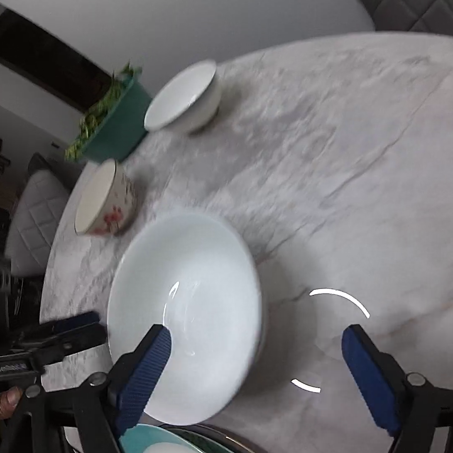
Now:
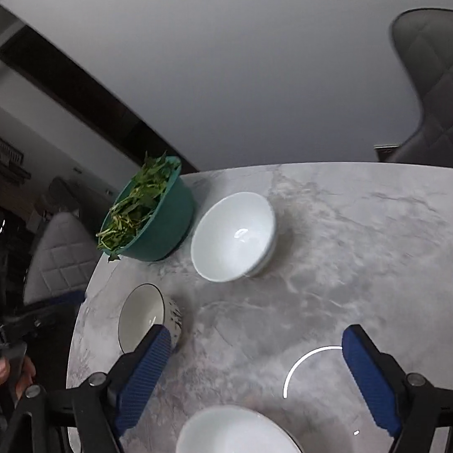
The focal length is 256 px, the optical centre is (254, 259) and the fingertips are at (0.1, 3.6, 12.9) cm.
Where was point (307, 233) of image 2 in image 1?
[253, 90]
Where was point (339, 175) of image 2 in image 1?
[284, 52]
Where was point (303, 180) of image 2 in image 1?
[252, 62]
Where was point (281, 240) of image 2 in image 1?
[229, 103]
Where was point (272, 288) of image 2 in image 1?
[219, 134]
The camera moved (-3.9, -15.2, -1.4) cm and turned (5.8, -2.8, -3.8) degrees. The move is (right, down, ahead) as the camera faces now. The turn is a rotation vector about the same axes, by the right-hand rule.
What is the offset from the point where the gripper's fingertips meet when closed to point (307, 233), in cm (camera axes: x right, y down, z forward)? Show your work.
In image 1: (253, 90)
Lens distortion: too large to triangulate
Depth ≈ 30.5 cm
Right of the camera = (x - centre x) × depth / focal length = (307 - 254) × 30.5 / 256 = 6.3 cm
Down from the camera = (y - centre y) × depth / focal length = (233 - 259) × 30.5 / 256 = -3.1 cm
Offset = (right, down, depth) - fingertips = (6.3, -3.1, 30.5) - (0.1, 3.6, 12.9) = (6.2, -6.7, 17.6) cm
Between the fingers? no
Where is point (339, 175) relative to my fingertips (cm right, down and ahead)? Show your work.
In image 1: (284, 52)
Lens distortion: too large to triangulate
Depth ≈ 31.4 cm
Right of the camera ≈ 11.3 cm
Down from the camera ≈ -11.2 cm
Offset = (right, down, depth) - fingertips = (11.3, -11.2, 31.4) - (0.1, 3.6, 12.9) = (11.2, -14.8, 18.5) cm
Between the fingers? no
